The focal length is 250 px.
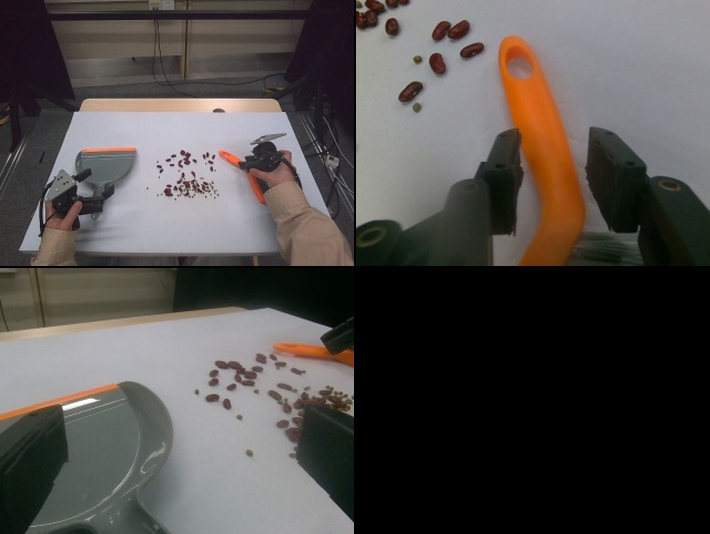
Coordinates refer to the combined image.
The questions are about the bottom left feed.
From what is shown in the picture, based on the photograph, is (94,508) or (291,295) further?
(291,295)

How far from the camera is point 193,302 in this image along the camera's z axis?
1.562 metres

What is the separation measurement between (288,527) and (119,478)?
0.115 meters

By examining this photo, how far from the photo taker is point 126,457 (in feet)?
0.632

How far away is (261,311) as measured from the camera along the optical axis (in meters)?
0.651

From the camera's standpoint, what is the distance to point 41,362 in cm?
29.9

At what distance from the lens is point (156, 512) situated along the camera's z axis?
0.530 feet

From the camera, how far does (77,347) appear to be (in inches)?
13.73

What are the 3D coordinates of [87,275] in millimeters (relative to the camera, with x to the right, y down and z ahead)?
(-499, -701, 1366)

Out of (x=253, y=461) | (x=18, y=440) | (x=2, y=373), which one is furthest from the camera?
(x=2, y=373)

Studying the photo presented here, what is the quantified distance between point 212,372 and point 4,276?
4.176 ft

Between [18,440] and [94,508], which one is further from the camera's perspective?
[94,508]

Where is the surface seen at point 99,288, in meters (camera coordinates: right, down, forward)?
(-0.454, -0.659, 1.437)

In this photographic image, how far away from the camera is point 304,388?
32.9 centimetres

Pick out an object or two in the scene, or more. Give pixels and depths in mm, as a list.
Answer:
- dustpan [101, 451]: 194 mm

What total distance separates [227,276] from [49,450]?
1574 mm

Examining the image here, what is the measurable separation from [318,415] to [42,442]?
3.42 inches

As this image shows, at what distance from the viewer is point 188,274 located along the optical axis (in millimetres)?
1509
